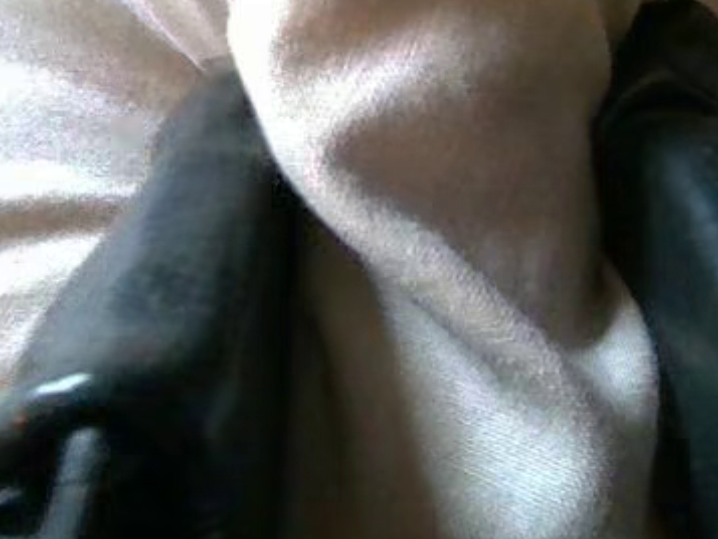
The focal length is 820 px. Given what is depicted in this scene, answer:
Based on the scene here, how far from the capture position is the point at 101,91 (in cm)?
9.1

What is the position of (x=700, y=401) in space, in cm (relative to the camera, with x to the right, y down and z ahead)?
(2.5, 1.0, 5.8)

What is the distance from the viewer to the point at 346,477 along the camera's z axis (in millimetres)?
68

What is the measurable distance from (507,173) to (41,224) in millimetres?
54

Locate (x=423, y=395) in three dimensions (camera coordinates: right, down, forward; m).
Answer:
(0.005, 0.010, 0.065)

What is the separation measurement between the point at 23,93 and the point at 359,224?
52 mm

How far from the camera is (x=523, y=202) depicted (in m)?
0.07

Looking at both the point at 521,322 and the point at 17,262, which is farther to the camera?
the point at 17,262

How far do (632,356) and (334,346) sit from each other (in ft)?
0.08

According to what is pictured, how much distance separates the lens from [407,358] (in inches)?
2.57

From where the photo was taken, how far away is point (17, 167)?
0.09 metres

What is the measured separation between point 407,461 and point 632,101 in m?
0.04

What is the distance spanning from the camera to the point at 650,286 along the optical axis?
65mm

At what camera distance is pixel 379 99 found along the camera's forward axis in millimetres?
59

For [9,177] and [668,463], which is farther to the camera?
[9,177]

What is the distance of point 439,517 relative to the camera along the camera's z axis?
6.4 cm

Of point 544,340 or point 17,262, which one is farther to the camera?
point 17,262

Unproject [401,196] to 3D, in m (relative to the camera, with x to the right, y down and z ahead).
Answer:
(0.003, -0.006, 0.061)

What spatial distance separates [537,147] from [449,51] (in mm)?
12

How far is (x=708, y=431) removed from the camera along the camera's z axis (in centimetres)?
5.7
